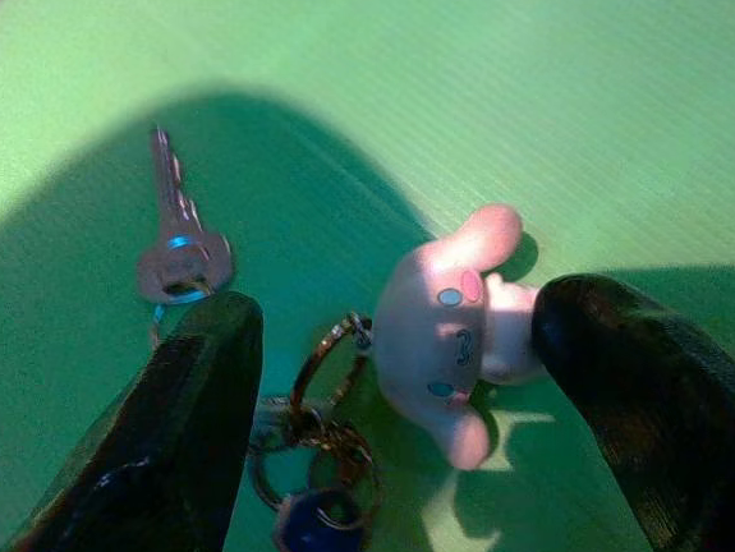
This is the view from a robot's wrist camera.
Euclidean point (78, 119)–the white round-eared figurine charm @ (456, 332) (inches) = 5.3
the white round-eared figurine charm @ (456, 332) z distance from camera (inches) = 3.9
lens-to-point (427, 318) distance (inches) = 3.9
point (78, 119) distance to camera (inches) = 6.2
point (427, 318) distance from point (483, 136) (inches) = 2.2
viewer distance to point (543, 119) (inches) = 5.1
sensor-to-point (483, 136) distance (inches) = 5.1
depth gap point (131, 317) vs point (526, 321) (inches) = 1.5
